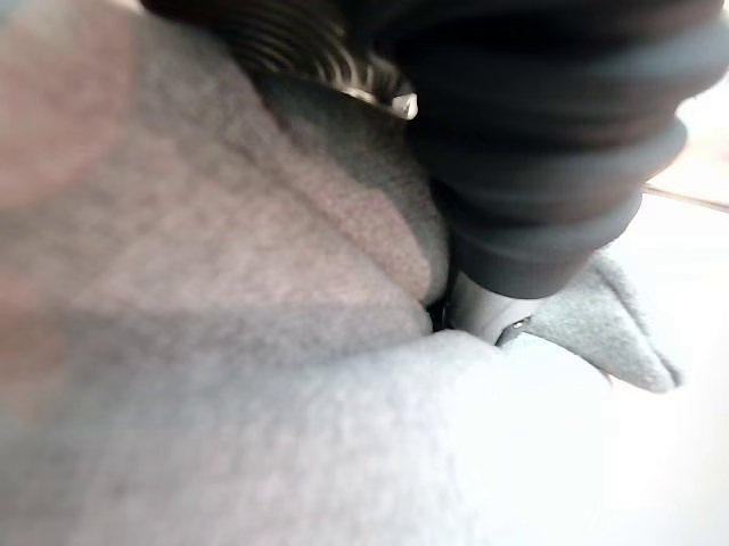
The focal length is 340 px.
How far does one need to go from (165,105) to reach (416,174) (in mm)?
43

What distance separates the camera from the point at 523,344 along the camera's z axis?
76mm

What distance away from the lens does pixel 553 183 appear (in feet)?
0.177

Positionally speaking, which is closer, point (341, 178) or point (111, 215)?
point (111, 215)

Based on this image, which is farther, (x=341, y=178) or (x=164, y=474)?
(x=341, y=178)

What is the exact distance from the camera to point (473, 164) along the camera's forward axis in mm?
53

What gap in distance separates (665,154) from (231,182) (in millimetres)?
68

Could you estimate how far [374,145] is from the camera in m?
0.066

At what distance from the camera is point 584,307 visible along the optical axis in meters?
0.074

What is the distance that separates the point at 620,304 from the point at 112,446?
86 mm

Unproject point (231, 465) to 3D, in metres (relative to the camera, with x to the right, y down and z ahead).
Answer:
(-0.015, 0.019, 0.036)

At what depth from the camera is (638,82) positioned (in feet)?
0.156

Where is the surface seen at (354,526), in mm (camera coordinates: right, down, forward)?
(-3, 37, 52)

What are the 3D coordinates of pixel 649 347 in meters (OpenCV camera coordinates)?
(0.057, 0.014, 0.070)

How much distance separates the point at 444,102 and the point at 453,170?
0.40 inches

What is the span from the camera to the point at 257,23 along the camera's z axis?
83mm

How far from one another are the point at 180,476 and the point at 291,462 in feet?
0.036

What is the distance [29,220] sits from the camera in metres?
0.036

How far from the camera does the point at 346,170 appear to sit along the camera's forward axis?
0.068m
